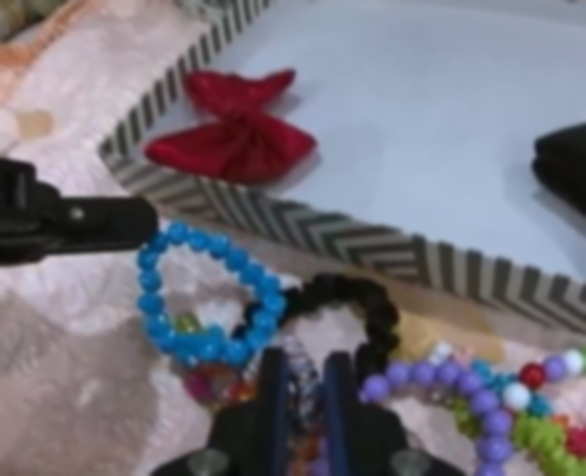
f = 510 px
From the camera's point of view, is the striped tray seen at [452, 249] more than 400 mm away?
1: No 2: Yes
1: No
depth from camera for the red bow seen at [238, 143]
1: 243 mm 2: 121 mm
1: 243 mm
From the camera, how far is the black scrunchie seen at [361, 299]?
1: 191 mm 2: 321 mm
1: 191 mm
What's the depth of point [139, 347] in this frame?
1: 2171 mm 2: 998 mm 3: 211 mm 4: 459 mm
3: 211 mm
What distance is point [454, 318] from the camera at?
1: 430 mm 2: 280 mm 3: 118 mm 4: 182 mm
4: 182 mm
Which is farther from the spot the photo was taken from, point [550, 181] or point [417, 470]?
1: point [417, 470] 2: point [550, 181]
2: point [550, 181]
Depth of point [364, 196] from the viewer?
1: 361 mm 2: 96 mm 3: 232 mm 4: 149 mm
3: 232 mm
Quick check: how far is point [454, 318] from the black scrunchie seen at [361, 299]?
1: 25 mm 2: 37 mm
2: 37 mm
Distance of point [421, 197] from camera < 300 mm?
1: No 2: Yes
2: Yes
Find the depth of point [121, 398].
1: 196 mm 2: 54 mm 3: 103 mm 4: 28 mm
1: 196 mm
